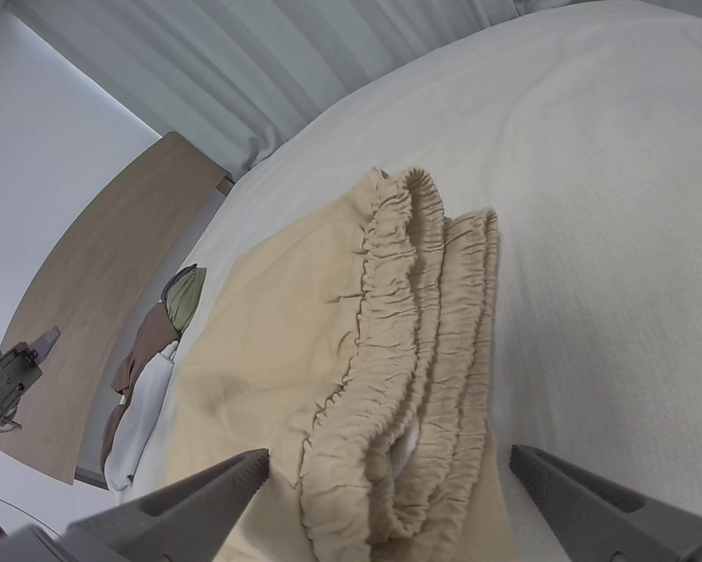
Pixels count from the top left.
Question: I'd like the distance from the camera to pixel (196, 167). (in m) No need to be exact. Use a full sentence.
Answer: In camera coordinates, pixel (196, 167) has a depth of 1.22m.

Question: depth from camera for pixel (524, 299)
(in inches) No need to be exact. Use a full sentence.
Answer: In this image, the depth of pixel (524, 299) is roughly 4in.

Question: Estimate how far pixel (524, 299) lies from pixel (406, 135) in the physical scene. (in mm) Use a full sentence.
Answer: Measured in 3D, the distance from pixel (406, 135) to pixel (524, 299) is 263mm.

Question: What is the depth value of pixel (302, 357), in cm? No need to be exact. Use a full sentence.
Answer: From the viewpoint of this photo, pixel (302, 357) is 14cm away.

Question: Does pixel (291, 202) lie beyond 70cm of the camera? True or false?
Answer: false

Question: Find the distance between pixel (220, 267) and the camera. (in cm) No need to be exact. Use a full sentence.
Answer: The camera sees pixel (220, 267) at a depth of 50cm.

